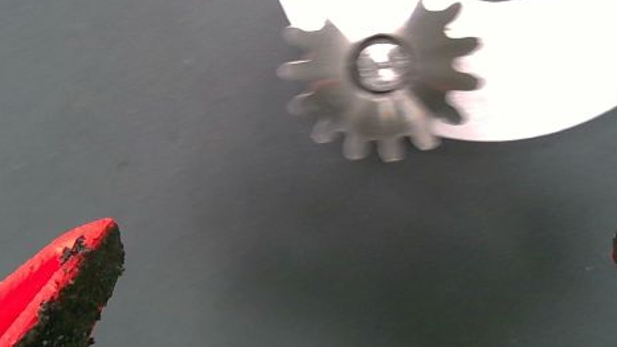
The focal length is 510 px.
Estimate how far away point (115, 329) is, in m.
0.191
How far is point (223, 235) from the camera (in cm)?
18.0
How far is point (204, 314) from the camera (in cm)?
18.7
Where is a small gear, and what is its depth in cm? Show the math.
Position in the image: (379, 88)
Opposite edges: (291, 104), (462, 71)
Size in pixels = sqrt((462 - 291)^2 + (104 - 71)^2) = 174 px
Real size ≈ 4.5 cm
Depth = focal length * real size / size in pixels = 510 * 4.5 / 174 = 13.2 cm
